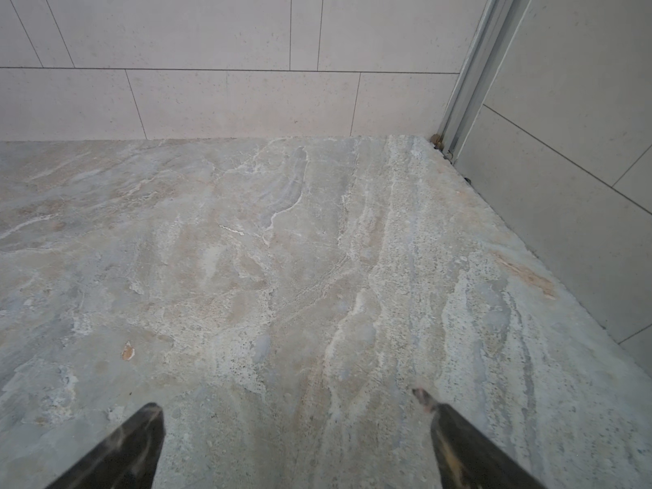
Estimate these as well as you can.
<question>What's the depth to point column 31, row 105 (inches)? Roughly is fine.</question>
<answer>13 in</answer>
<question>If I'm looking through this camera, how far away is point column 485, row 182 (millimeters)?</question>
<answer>420 mm</answer>
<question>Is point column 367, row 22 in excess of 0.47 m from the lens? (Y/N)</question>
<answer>N</answer>
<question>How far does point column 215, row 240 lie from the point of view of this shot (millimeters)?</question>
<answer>240 mm</answer>
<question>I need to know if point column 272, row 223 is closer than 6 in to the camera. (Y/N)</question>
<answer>N</answer>
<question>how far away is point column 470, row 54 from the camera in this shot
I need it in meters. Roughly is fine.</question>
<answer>0.41 m</answer>
